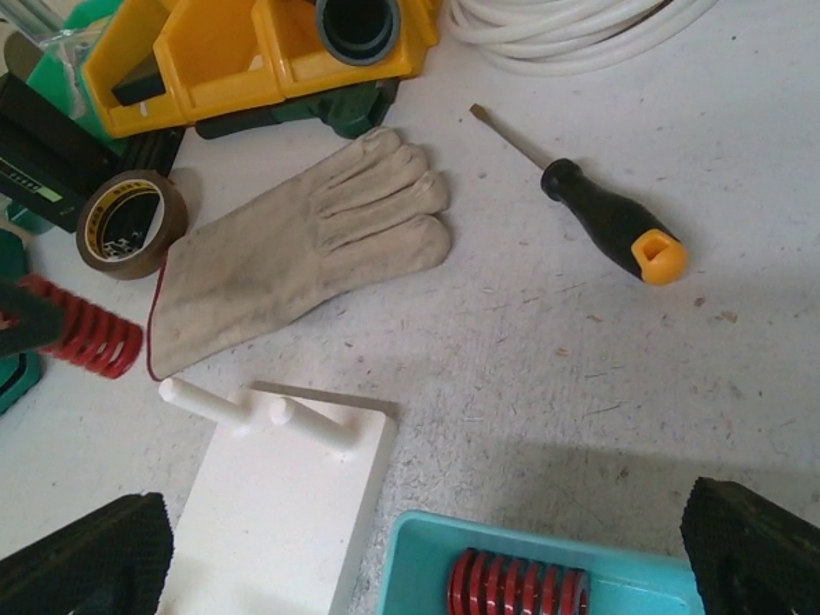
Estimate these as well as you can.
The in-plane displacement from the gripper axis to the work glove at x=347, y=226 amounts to 48 mm to the left and 25 mm down.
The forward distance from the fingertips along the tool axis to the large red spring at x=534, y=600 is 66 mm.
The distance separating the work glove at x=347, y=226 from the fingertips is 275 mm.
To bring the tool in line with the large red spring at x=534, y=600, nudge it right.
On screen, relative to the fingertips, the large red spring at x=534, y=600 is lower.
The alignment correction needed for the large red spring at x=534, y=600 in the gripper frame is 45 mm to the right and 113 mm down.
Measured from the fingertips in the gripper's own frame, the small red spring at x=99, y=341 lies 134 mm to the left, 33 mm down and 124 mm forward.
